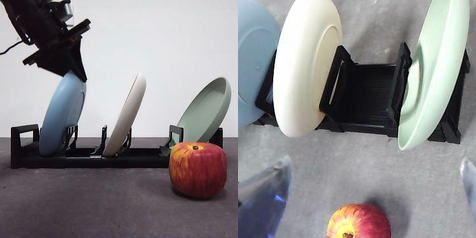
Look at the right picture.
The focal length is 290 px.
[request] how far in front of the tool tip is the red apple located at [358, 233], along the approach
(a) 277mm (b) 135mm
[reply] b
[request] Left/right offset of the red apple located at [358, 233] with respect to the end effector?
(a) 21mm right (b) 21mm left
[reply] b
